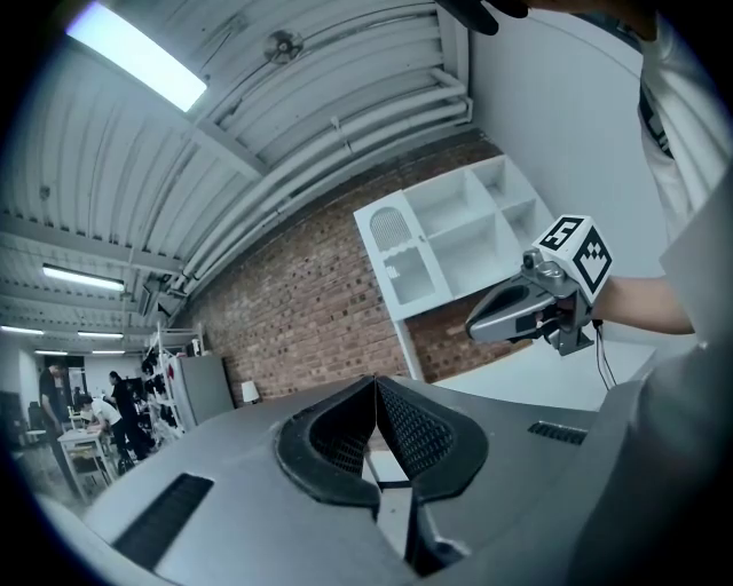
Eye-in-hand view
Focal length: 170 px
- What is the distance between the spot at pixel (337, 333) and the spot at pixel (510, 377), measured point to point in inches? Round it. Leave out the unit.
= 46
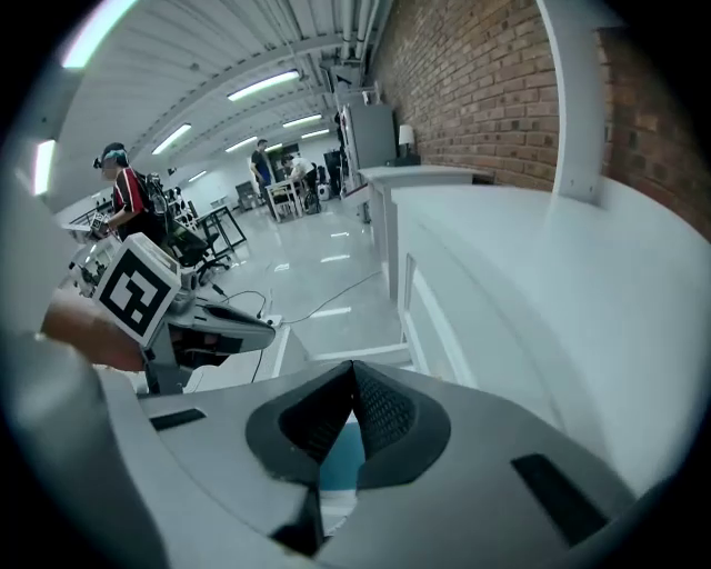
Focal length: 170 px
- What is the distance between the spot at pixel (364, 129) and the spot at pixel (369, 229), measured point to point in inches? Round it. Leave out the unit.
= 48
